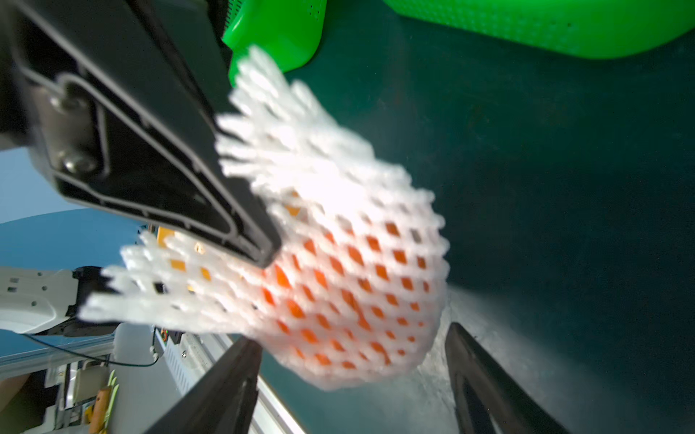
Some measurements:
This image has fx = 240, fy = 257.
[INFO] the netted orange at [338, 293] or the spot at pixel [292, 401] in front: The netted orange at [338, 293].
